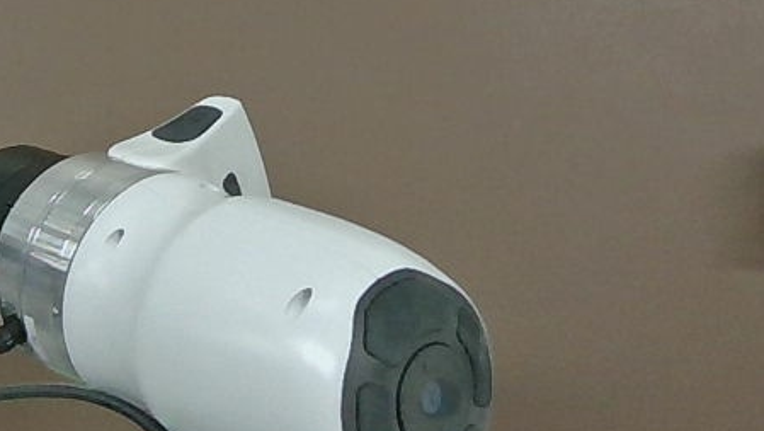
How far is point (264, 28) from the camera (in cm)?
89.0
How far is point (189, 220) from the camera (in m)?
0.397
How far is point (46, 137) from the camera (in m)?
0.876
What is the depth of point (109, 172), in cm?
44.1
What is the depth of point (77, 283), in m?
0.410
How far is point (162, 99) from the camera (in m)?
0.883
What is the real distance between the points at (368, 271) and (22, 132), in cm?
56.4
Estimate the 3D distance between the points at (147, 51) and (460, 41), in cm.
23.9
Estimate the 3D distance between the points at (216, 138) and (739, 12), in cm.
57.1
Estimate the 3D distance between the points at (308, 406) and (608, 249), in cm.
57.8
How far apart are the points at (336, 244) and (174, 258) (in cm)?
5.5
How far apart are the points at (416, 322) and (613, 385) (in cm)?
56.3
